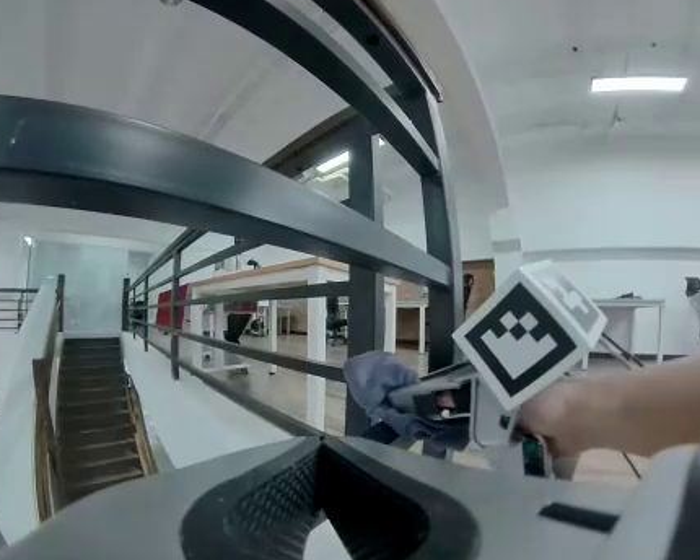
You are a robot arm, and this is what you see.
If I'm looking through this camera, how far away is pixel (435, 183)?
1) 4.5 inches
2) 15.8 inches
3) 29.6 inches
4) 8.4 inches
2) 15.8 inches
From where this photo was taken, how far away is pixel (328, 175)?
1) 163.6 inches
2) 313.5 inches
1) 163.6 inches
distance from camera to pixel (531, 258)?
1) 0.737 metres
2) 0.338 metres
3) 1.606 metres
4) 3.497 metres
4) 3.497 metres
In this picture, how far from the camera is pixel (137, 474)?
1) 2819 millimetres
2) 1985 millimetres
2) 1985 millimetres
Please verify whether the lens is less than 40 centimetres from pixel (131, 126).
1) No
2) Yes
2) Yes
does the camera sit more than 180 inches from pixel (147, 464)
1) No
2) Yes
1) No
